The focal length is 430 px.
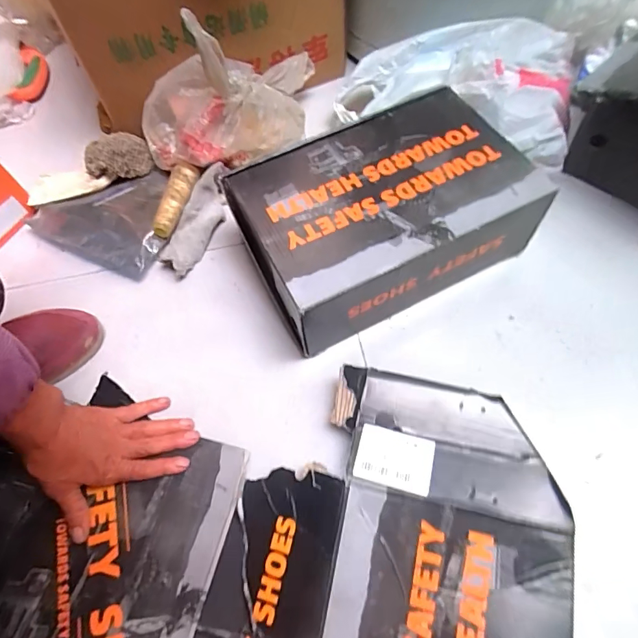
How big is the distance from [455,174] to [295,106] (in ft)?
0.946

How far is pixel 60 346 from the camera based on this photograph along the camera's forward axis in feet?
1.644

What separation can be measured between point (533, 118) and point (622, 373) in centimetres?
34.0

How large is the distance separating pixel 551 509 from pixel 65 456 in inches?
17.49

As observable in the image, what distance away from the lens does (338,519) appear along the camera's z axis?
1.300ft

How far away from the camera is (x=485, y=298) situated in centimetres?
53.5

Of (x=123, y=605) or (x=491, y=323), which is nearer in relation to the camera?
(x=123, y=605)

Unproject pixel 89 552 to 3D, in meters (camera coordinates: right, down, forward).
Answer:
(-0.226, 0.230, 0.420)

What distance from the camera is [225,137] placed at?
0.639 m

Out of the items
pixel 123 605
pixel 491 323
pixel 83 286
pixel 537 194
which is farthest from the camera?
pixel 83 286

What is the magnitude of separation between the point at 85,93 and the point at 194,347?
0.708m

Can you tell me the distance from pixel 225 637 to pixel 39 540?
0.679 feet

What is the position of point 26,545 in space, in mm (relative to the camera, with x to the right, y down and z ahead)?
(-286, 222, 418)

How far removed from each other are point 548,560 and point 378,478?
0.155m

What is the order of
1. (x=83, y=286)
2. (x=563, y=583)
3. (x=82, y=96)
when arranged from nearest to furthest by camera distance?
(x=563, y=583) → (x=83, y=286) → (x=82, y=96)

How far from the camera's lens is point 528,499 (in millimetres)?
383

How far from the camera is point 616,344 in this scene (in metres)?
0.508

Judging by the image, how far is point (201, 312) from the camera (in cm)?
54.8

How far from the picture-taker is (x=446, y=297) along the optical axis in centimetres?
53.8

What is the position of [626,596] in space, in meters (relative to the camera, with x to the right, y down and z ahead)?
(0.281, 0.254, 0.390)

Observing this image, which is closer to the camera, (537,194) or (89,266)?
(537,194)

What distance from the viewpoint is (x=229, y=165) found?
0.607 m
